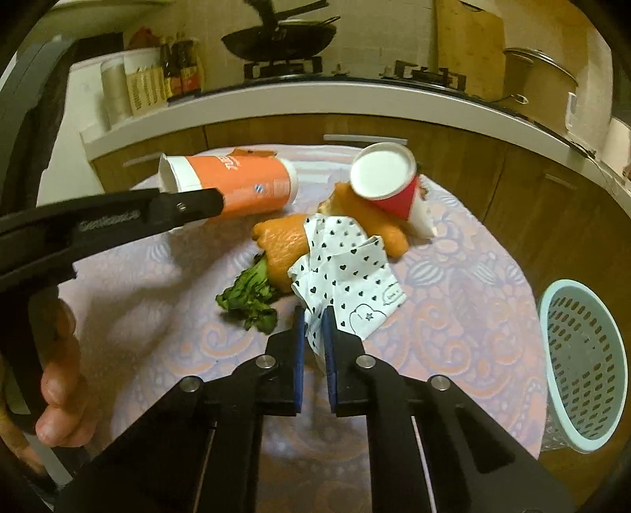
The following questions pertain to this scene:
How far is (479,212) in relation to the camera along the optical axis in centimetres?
44.4

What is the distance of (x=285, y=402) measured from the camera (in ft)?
0.209

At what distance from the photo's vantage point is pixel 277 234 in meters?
0.162

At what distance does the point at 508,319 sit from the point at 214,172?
248 millimetres

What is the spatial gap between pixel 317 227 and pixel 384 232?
59mm

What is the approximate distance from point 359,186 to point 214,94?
1.193ft

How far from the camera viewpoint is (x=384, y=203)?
166mm

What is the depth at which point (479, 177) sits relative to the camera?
1.274 feet

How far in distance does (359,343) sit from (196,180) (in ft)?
0.458

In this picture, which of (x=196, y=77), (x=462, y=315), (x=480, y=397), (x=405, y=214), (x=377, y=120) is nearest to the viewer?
(x=480, y=397)

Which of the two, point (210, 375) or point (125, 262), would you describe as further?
point (125, 262)

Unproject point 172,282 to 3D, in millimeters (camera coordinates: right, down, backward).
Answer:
(-120, 22, -181)

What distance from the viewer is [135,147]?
0.395 meters

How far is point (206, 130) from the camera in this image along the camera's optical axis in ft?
1.252

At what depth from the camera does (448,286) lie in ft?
0.559

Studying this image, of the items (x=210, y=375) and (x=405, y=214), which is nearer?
(x=210, y=375)

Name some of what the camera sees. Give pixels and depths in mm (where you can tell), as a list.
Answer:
- patterned cloth (189,315): 160 mm
- pale blue mesh basket (583,355)
- white heart-print paper napkin (343,272): 146 mm
- red paper cup (384,182): 165 mm

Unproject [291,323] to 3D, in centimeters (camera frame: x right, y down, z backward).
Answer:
(-1.6, 4.4, -15.7)
